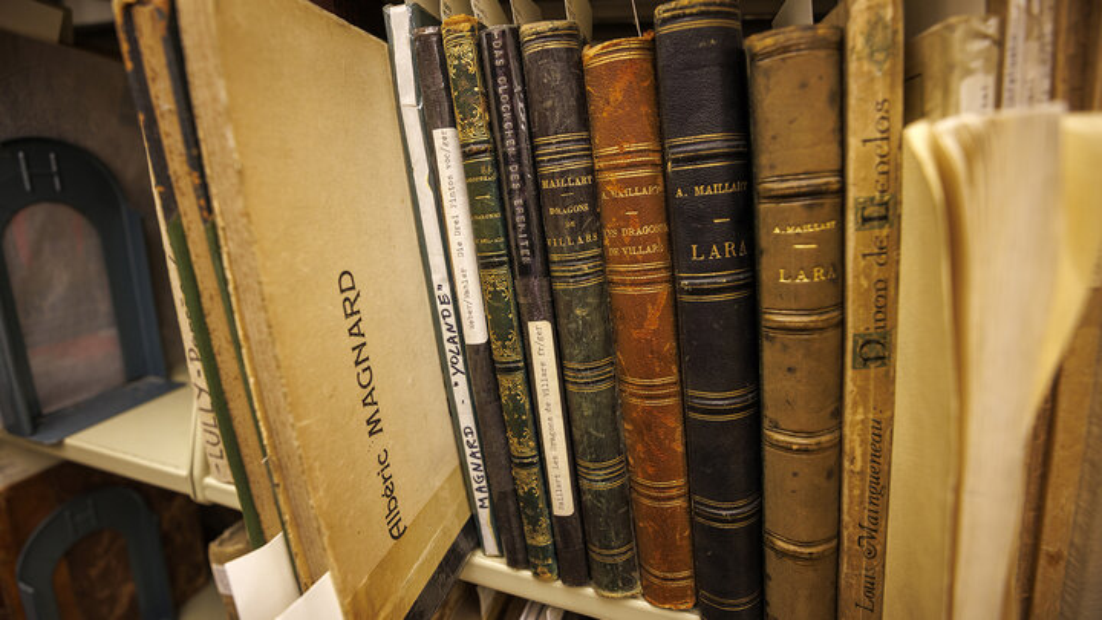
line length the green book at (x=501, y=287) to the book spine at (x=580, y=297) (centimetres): 4
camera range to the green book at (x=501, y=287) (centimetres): 29
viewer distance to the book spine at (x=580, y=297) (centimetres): 28
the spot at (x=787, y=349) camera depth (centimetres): 25
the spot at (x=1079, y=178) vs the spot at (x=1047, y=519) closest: spot at (x=1079, y=178)
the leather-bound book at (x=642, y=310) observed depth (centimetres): 27
